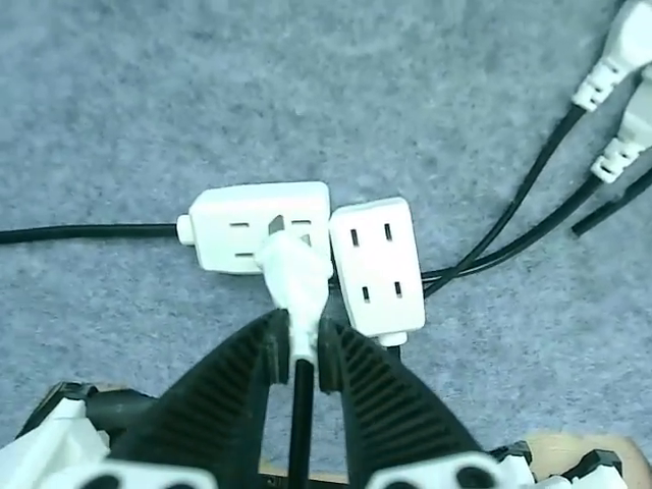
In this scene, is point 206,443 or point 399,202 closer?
point 206,443

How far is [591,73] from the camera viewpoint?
0.528 feet

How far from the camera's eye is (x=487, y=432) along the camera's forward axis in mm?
241

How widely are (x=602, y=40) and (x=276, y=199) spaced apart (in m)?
0.124

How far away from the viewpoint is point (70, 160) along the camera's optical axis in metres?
0.169

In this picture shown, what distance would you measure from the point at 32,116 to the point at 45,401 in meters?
0.134

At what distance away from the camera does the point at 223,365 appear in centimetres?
10.4

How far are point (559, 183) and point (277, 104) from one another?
112mm

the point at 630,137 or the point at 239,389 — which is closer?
the point at 239,389

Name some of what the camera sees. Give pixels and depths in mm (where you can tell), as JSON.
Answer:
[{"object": "white plug", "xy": [294, 270]}, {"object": "loose plug", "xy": [613, 61], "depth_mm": 156}, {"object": "outlet block", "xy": [240, 229], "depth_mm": 162}, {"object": "carpet", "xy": [121, 91], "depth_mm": 159}]

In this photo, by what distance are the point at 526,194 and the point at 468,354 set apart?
8.1 cm

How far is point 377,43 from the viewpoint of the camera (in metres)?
0.155

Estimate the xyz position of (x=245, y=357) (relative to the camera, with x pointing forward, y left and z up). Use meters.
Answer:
(0.108, 0.022, -0.026)

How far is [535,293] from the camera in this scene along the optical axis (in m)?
0.203

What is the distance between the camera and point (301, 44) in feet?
0.506

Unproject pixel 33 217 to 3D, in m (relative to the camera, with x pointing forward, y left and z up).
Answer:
(0.179, 0.118, 0.011)

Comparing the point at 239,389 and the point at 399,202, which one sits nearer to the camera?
the point at 239,389

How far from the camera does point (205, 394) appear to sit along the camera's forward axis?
95mm
